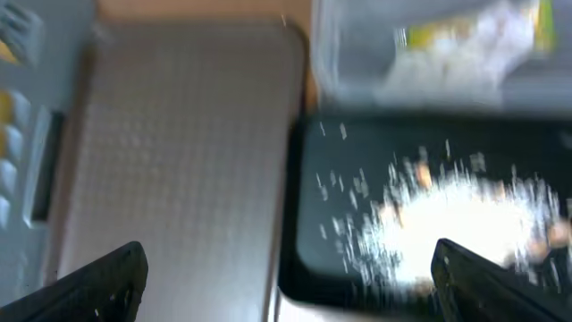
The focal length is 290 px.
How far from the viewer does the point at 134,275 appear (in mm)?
92

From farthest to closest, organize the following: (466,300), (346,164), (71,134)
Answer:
(71,134) > (346,164) > (466,300)

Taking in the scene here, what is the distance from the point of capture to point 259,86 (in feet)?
1.083

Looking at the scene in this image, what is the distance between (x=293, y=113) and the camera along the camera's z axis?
0.319 meters

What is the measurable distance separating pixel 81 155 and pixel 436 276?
0.425 meters

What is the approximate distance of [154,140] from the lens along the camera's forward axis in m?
0.355

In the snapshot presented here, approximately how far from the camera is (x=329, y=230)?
0.301m

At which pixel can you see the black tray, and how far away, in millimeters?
(357, 224), 295 millimeters

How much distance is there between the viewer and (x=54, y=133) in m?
0.367

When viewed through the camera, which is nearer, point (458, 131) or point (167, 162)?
point (458, 131)

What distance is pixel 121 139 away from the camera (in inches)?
14.39

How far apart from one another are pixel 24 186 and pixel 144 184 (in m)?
0.139

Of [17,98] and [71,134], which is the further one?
[71,134]

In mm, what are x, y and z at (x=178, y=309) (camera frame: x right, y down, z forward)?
(-121, 172, 331)

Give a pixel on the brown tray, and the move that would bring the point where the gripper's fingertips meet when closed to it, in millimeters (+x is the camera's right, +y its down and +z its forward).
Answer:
[179, 152], offset (-124, -43, 252)

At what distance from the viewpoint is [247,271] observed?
1.040 ft

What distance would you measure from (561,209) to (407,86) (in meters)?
0.177

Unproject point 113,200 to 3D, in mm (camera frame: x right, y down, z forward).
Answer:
(-213, 52, 361)

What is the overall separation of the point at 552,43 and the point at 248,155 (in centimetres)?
30.0
